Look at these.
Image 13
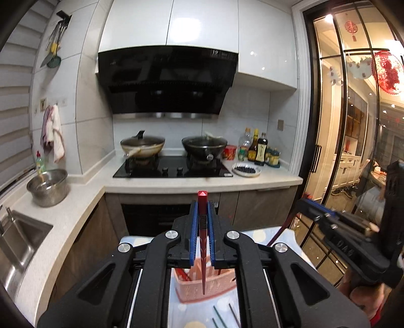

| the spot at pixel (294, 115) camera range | 40.5 inches |
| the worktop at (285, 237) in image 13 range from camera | 21.3 inches |
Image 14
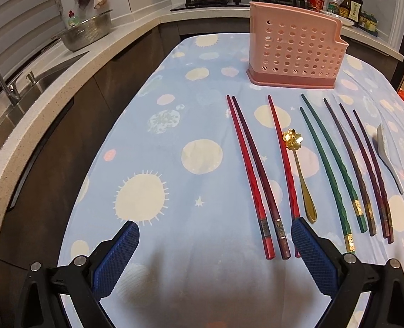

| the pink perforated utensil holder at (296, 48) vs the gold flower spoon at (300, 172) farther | the pink perforated utensil holder |
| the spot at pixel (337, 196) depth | 6.5 inches |
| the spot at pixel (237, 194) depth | 7.4 inches |
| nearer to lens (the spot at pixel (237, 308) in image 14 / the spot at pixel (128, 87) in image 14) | the spot at pixel (237, 308) in image 14 |
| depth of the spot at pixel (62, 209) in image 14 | 14.0 inches |
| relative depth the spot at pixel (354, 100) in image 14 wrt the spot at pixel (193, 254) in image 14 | 4.0 inches |
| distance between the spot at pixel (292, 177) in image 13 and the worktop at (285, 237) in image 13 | 23.6 inches |
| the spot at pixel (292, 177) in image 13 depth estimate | 39.7 inches |
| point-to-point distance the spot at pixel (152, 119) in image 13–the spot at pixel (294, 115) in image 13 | 45.5 inches |
